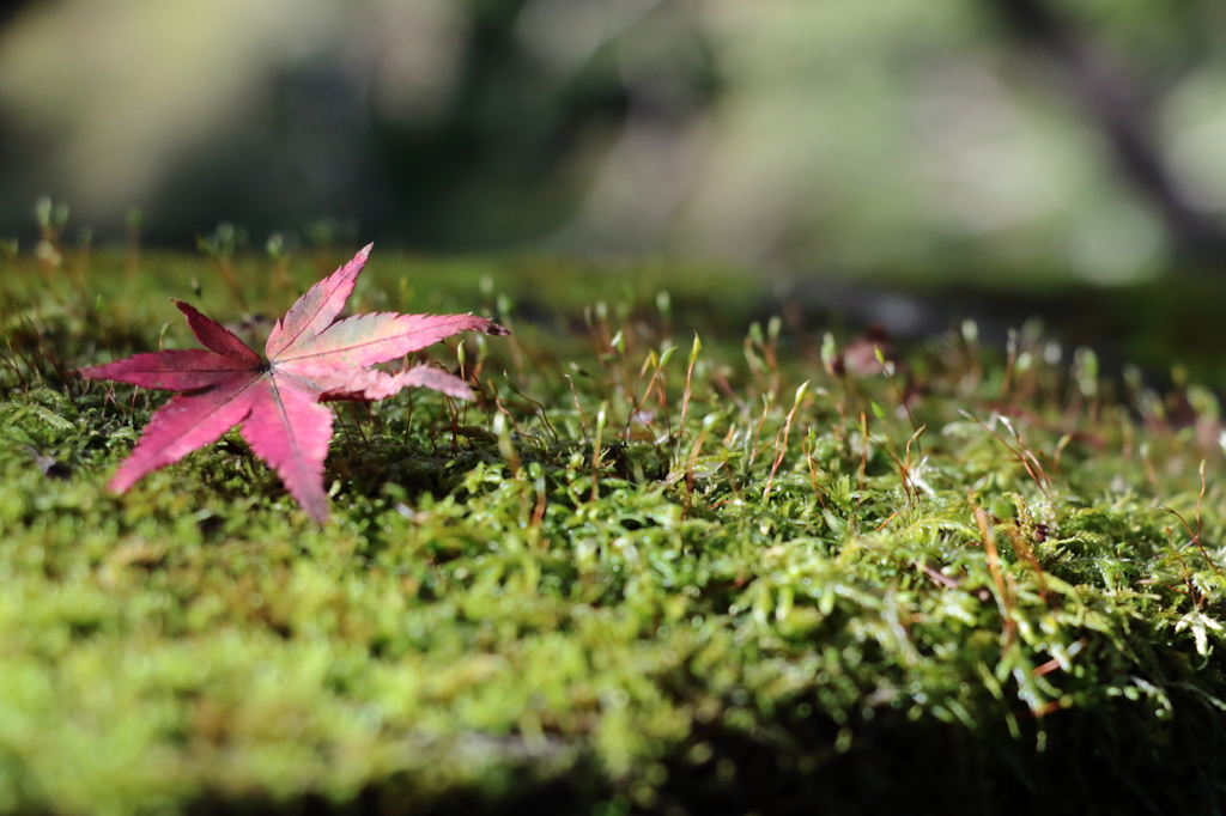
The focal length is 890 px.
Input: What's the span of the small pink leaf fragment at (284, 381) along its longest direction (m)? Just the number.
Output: 0.050
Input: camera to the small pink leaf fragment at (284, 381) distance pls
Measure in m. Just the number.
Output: 0.109
